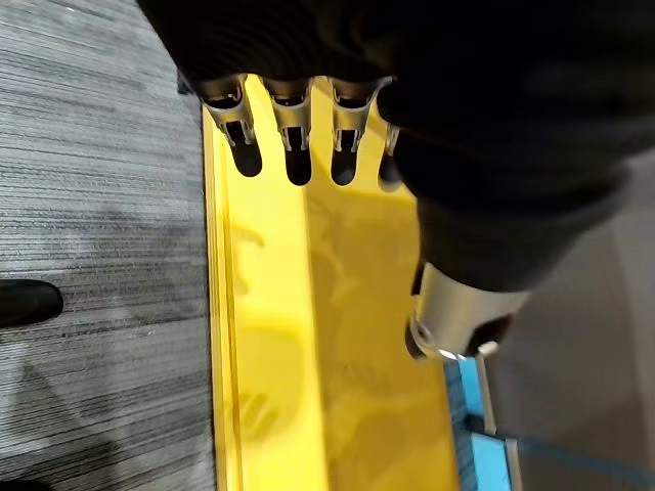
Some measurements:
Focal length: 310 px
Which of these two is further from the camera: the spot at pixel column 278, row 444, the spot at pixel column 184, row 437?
spot at pixel column 184, row 437
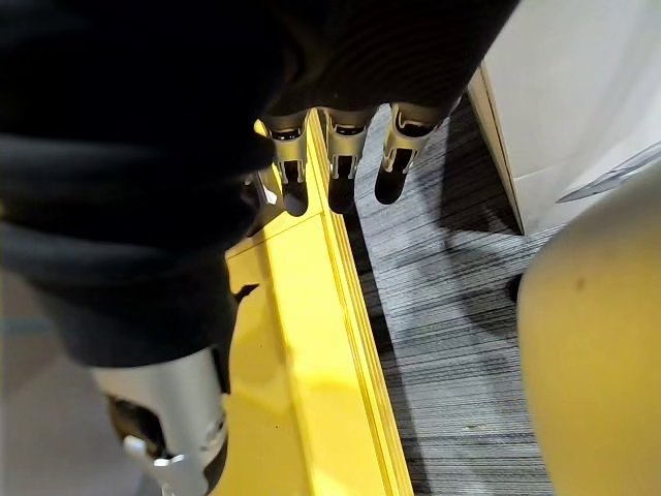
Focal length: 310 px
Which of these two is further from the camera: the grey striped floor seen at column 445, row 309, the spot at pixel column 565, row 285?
grey striped floor seen at column 445, row 309
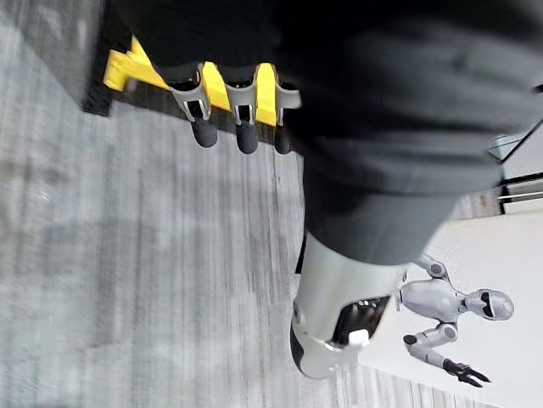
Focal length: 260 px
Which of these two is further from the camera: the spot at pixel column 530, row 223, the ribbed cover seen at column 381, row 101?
spot at pixel column 530, row 223
